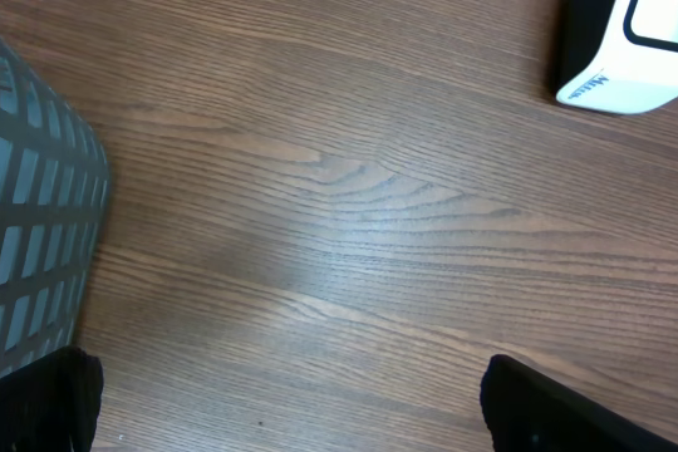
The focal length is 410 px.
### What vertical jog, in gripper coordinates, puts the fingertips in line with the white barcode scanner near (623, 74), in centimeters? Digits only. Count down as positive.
-4.1

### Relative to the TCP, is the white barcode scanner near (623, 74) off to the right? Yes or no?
Yes.

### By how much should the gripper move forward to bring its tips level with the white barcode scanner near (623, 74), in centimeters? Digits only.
25.9

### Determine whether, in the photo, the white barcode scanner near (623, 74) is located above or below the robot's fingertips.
Above.

